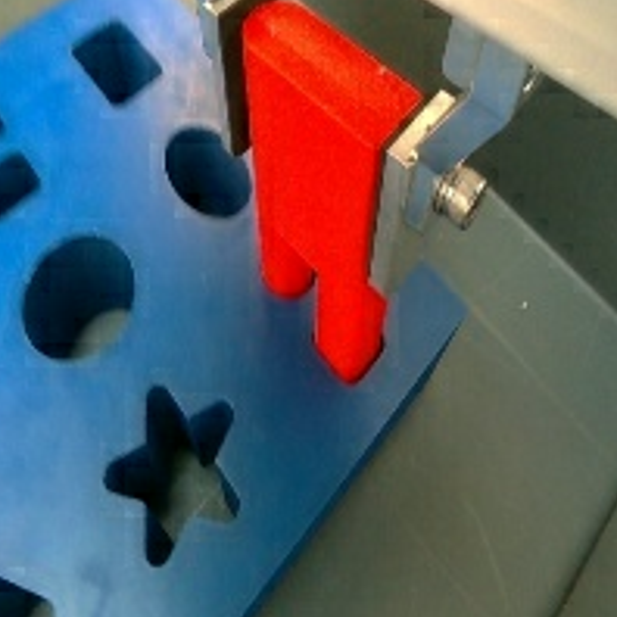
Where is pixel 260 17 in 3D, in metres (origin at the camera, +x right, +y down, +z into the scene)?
(-0.013, -0.059, 0.128)

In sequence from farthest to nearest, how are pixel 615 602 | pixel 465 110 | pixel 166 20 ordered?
pixel 166 20 → pixel 615 602 → pixel 465 110

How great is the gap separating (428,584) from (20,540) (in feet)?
0.51

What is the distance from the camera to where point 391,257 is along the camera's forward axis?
4.87 inches

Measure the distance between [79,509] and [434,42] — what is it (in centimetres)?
25.1

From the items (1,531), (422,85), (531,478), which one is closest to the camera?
(1,531)

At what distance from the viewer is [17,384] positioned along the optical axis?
174 millimetres

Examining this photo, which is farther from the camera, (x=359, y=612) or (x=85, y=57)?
(x=85, y=57)

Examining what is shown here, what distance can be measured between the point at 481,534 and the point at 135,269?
171mm

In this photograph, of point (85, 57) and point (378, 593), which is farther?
point (85, 57)

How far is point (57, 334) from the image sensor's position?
0.705ft

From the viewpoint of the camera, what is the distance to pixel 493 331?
25.4 cm

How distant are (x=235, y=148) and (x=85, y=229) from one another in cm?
8.7

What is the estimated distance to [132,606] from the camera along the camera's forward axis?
152 mm

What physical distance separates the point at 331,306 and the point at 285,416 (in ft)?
0.13

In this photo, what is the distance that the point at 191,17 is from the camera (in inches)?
9.83

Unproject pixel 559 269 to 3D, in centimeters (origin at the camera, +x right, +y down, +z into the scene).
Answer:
(13.8, -1.6, 27.0)

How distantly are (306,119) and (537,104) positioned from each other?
184mm

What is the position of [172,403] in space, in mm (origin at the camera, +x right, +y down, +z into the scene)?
(-52, 27, 184)

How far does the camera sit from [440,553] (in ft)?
0.70

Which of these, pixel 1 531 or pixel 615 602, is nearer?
pixel 1 531

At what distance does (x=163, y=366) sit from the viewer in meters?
0.18

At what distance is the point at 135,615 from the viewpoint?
0.15m
